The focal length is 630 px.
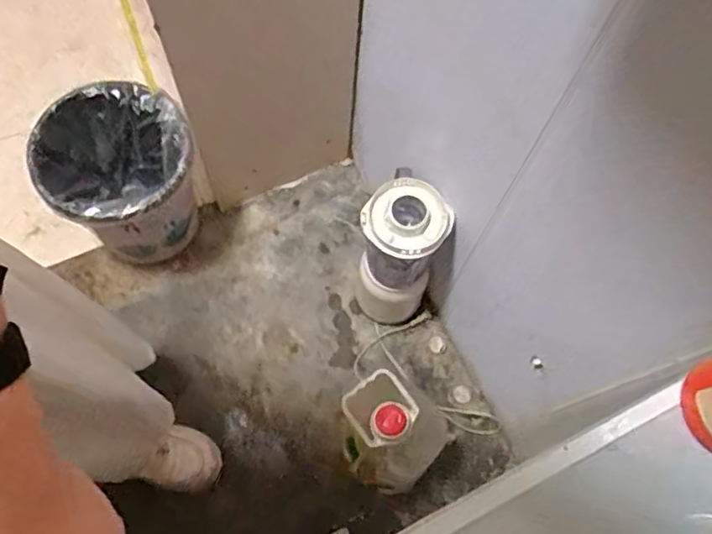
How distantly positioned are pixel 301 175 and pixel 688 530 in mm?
1036

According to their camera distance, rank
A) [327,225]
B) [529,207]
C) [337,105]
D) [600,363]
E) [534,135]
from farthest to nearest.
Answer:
[327,225] → [337,105] → [600,363] → [529,207] → [534,135]

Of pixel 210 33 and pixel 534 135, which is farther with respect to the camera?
pixel 210 33

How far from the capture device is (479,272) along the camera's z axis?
3.502 feet

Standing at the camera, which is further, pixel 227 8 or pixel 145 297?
pixel 145 297

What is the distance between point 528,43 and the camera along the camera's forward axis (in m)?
0.645

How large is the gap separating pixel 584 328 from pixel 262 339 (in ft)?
1.927

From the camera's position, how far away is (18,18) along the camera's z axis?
1443 millimetres

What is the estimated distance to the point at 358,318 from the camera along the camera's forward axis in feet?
3.953

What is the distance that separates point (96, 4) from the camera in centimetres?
143.4

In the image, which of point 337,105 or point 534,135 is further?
point 337,105

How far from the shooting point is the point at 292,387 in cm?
118.1

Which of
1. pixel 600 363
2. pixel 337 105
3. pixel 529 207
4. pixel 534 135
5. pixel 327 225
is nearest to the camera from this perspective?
pixel 534 135

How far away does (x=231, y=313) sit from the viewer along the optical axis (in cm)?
124.5

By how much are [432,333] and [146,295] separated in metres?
0.551

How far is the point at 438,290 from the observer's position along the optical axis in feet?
3.777

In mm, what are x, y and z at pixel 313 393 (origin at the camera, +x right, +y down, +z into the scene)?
(-79, 235, 1169)

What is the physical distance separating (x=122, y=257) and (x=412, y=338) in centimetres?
57.3

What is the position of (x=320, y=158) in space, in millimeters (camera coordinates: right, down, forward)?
(-71, -218, 1261)

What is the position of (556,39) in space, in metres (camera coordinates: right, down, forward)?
(0.194, -0.221, 0.611)

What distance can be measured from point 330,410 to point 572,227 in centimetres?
54.1

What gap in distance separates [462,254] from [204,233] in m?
0.534

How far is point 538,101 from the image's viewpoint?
0.730m
